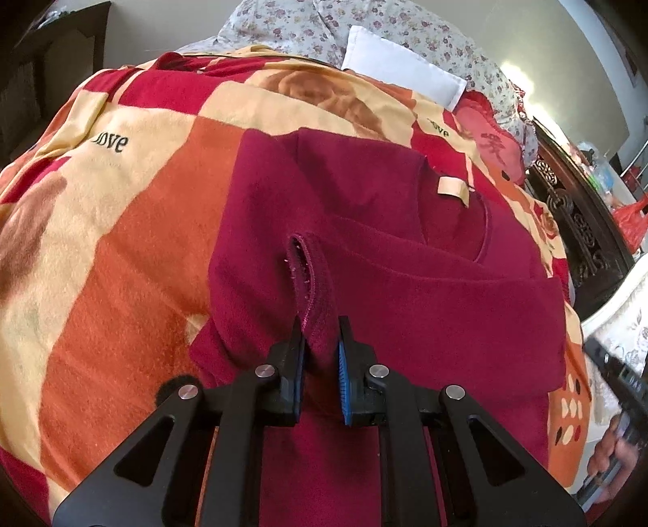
Does point (212, 337) lie farther from the camera than point (358, 152)?
Answer: No
Checking: how far is point (410, 329) from my camera right now in m?
Answer: 0.145 meters
I'm trying to figure out if point (329, 365) or point (195, 334) is closer to the camera. Which?
Answer: Point (329, 365)
What depth would a depth sensor at the camera report for point (482, 335) in m?
Answer: 0.163 meters
For this image, determine the depth of point (336, 224). In m, please.
Answer: 0.168 meters
need distance point (410, 329) to point (212, 337)
In m, please.
Answer: 0.115 meters
